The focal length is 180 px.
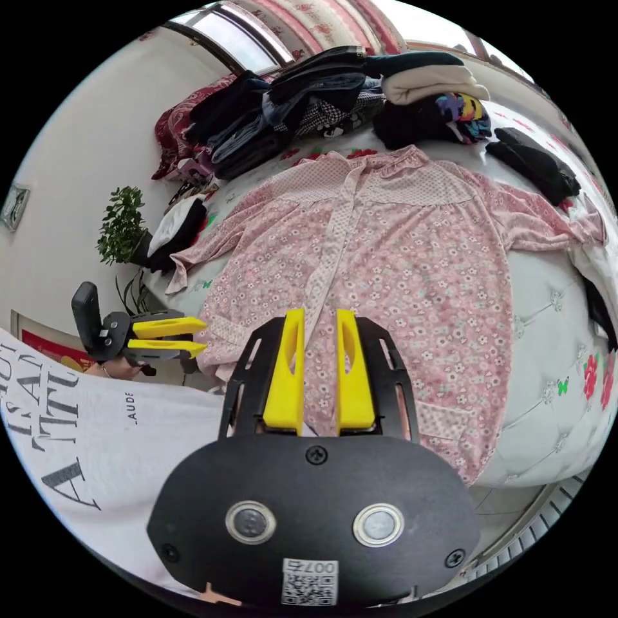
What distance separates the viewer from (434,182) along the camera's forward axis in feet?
0.653

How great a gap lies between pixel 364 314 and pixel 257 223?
26.9 cm

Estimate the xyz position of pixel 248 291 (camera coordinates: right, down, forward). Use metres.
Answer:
(-0.100, -0.034, 0.275)

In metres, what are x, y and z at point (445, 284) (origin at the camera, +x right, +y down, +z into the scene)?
(0.152, -0.033, 0.167)

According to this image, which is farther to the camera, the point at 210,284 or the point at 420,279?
the point at 210,284

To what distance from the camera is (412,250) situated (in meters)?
0.199

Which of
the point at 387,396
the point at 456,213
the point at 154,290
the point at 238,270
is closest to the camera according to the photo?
the point at 387,396

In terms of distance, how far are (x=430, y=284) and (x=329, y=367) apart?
150 millimetres

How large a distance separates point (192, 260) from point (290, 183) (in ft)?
0.976

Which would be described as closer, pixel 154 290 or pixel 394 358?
pixel 394 358

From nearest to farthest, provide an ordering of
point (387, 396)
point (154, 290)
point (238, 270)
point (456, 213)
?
1. point (387, 396)
2. point (456, 213)
3. point (238, 270)
4. point (154, 290)

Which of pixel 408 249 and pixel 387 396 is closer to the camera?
pixel 387 396

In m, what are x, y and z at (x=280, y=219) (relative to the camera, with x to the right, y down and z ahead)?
(-0.054, -0.166, 0.291)

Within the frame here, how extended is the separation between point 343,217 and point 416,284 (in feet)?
0.483

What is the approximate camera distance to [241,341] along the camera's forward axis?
0.823 ft

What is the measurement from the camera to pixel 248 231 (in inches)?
12.53

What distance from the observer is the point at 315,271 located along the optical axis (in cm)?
23.6

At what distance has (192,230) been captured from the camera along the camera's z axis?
0.460 metres

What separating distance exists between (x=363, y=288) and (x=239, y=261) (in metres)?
0.226

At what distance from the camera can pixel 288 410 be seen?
0.201 feet

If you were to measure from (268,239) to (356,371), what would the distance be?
0.935 ft

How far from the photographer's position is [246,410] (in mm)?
60

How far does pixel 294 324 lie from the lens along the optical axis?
10.3 centimetres
